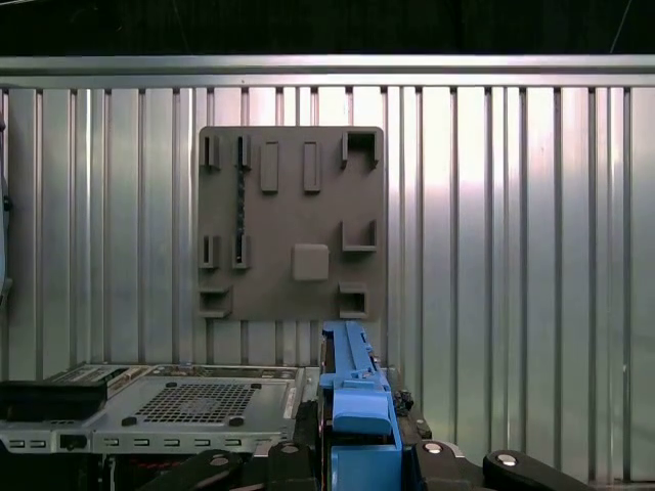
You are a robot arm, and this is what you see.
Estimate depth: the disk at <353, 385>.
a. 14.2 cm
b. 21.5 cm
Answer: a. 14.2 cm
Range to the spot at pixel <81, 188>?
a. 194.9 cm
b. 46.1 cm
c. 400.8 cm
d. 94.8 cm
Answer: b. 46.1 cm
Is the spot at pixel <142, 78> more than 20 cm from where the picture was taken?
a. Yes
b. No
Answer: a. Yes
